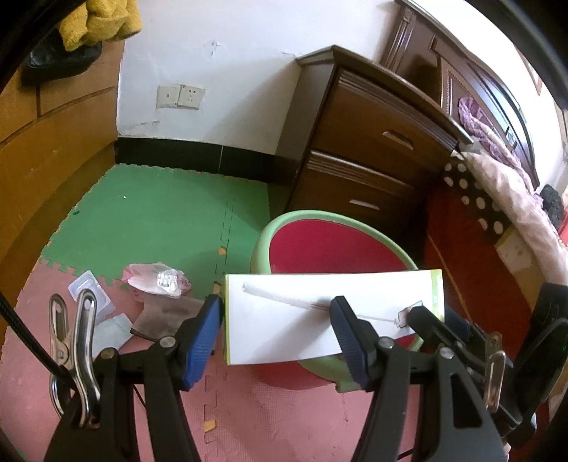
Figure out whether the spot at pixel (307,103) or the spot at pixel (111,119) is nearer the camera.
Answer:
spot at pixel (307,103)
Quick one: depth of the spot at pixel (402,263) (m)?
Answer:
0.298
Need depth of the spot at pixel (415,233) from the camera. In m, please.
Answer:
0.557
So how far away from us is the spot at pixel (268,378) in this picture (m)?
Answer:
0.331
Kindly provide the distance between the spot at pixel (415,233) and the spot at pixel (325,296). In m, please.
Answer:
0.592
